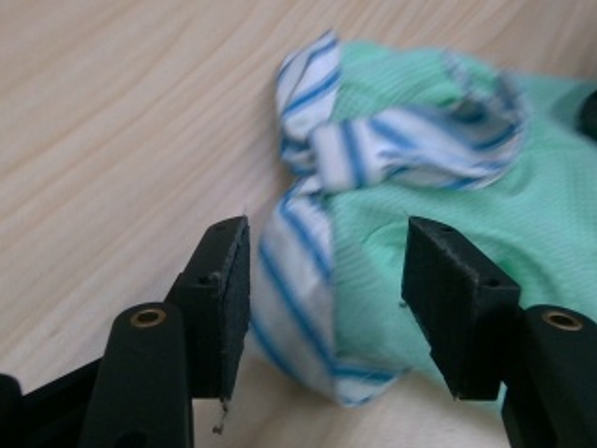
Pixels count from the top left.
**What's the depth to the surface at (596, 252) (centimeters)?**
15.3 centimeters.

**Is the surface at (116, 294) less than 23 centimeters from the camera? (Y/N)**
Y

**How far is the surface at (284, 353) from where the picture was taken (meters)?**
0.124 meters.

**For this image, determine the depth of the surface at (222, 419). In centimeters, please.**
Approximately 12.5 centimeters.

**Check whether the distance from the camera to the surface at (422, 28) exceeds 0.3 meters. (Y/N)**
N

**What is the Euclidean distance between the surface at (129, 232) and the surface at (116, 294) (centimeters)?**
2.3 centimeters or so.

